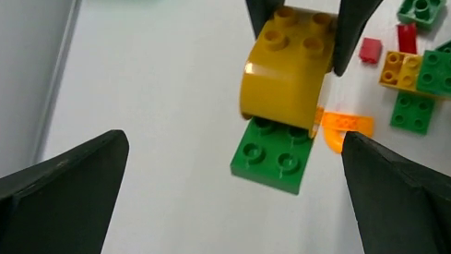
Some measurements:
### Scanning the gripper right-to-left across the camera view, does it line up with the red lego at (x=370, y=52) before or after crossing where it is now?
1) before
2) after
1)

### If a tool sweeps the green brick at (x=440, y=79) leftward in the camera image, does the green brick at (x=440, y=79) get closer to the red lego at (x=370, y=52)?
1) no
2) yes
2)

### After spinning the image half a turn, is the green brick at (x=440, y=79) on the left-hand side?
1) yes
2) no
1)

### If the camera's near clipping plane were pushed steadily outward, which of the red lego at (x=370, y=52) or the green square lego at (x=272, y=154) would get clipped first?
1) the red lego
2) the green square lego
2)

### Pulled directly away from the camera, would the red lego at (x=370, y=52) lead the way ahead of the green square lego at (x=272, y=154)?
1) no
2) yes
2)

